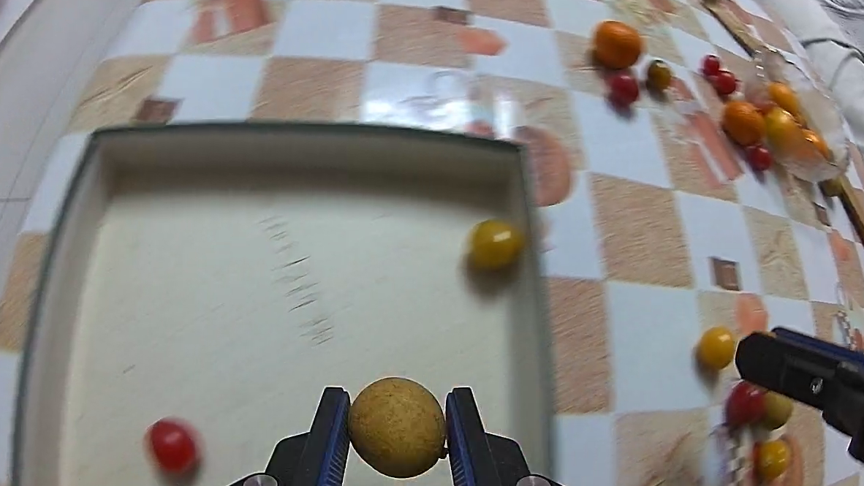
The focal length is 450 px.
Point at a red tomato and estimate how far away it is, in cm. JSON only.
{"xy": [172, 441], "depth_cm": 14.5}
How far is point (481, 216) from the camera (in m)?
0.212
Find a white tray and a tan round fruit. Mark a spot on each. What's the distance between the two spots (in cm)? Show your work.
White tray: pixel (229, 272), depth ≈ 18.9 cm
Tan round fruit: pixel (395, 417), depth ≈ 10.6 cm
Gap in the image plane ≈ 8.3 cm
Depth gap = 18.9 - 10.6 = 8.3 cm
Straight-line distance = sqrt(gap in the image plane^2 + depth gap^2) = sqrt(8.3^2 + 8.3^2) = 11.7 cm
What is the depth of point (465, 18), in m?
0.273
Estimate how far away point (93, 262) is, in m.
0.184
